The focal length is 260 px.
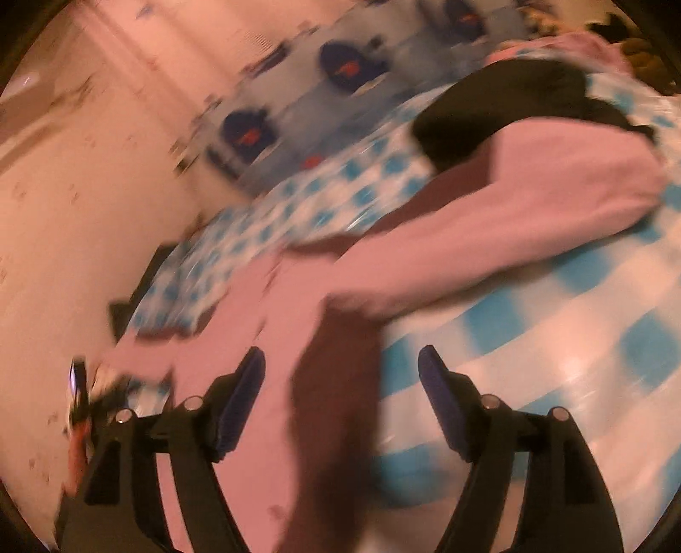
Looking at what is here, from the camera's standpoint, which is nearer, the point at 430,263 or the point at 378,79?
the point at 430,263

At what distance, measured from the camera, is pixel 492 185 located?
0.769 feet

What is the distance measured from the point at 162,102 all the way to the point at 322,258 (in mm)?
982

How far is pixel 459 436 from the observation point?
2.60 inches

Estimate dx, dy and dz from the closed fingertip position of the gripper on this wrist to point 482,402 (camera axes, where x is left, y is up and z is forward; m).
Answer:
(-0.046, -0.003, -0.058)

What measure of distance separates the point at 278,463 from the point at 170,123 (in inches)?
46.63

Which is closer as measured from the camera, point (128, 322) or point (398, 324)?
point (398, 324)

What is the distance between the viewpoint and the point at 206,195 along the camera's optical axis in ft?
3.577

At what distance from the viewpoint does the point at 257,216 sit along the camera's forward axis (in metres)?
0.830

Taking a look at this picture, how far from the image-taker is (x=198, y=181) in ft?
3.404

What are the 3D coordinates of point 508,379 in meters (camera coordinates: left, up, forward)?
(-0.131, -0.076, 0.162)

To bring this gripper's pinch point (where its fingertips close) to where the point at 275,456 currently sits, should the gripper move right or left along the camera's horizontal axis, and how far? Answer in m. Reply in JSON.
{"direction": "left", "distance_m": 0.062}

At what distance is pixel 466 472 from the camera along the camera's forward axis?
132mm

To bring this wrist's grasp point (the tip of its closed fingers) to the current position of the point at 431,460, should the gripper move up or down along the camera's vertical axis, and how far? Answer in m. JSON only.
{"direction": "down", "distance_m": 0.098}

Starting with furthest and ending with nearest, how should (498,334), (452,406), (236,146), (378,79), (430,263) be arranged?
(236,146) → (378,79) → (430,263) → (498,334) → (452,406)

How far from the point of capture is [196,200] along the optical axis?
1.108m

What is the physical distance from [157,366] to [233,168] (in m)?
0.797

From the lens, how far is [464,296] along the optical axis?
24.0 cm

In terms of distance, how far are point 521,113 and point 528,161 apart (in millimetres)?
77

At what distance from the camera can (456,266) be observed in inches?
8.89

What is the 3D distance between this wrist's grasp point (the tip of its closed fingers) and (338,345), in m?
0.140

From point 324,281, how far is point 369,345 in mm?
133

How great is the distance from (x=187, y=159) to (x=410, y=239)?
3.761 ft

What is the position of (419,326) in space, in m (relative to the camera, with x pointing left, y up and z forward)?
(-0.080, -0.044, 0.252)

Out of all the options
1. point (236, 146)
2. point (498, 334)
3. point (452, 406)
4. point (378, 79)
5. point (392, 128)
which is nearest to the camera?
point (452, 406)

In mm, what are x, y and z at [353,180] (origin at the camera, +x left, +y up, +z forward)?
(-34, 250, 609)

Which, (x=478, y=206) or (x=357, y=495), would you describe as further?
(x=478, y=206)
